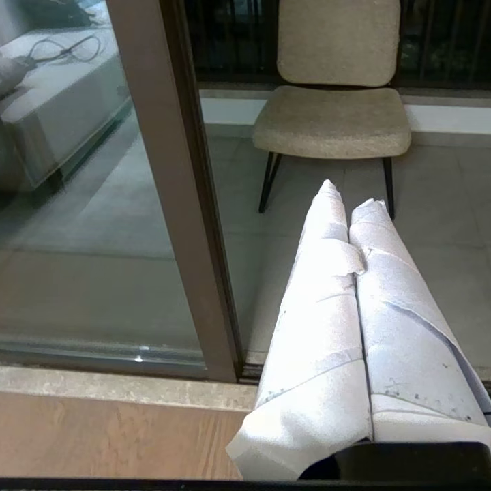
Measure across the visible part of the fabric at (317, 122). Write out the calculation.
True span ≈ 61.8 cm
Edges: (257, 121), (409, 124)
Apparent span = √((409 - 257)² + (124 - 121)²) = 152 px
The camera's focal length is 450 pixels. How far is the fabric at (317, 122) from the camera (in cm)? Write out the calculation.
Distance from the camera = focal length · true span / apparent span = 450 · 61.8 / 152 = 183.0 cm
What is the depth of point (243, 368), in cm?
137.9
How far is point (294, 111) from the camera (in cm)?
188.1
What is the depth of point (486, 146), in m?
2.308
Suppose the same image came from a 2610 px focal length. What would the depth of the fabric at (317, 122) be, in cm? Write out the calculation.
Distance from the camera = focal length · true span / apparent span = 2610 · 61.8 / 152 = 1061.2 cm
